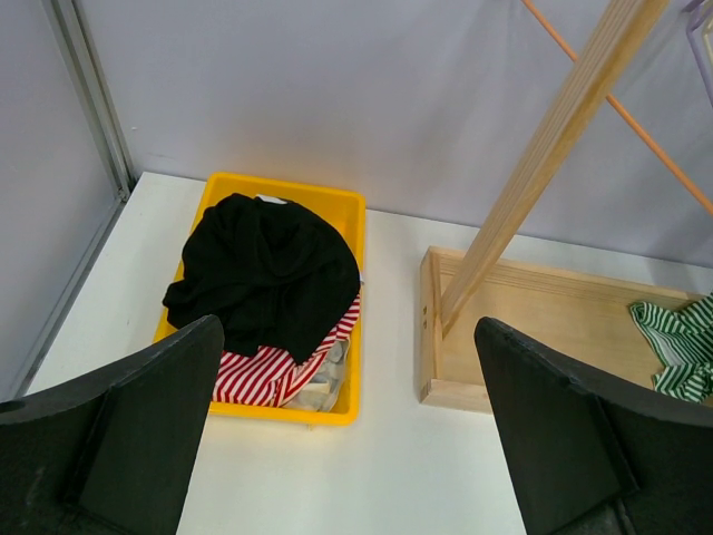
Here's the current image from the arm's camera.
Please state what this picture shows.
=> The picture shows a robotic gripper's two dark fingers above a white surface that holds a yellow bin of crumpled fabrics and a wooden tray-like base with an upright post.
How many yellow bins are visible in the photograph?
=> There is one yellow bin visible.
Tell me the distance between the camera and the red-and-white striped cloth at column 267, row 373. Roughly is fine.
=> 0.47 meters
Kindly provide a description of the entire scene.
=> A white work surface stands against pale grey panels, with a yellow bin on the left containing black fabric atop red-and-white striped fabric and other pale material. On the right is a light wooden structure with a shallow base, a leaning upright post and an orange-brown rod, and a green-and-white striped fabric lies at its far right. Two dark gripper fingers extend into the view from the lower corners.
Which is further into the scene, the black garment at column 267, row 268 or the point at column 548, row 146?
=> the black garment at column 267, row 268
